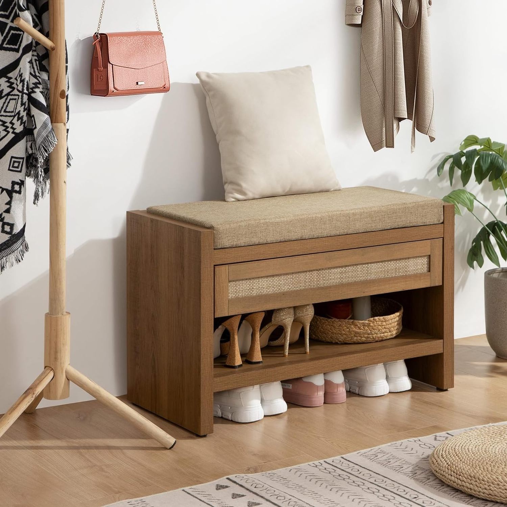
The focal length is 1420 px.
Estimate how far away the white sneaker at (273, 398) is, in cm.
450.0
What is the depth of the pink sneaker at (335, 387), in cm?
469.3
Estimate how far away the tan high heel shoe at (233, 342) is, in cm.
451.6
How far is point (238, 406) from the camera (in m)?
4.41
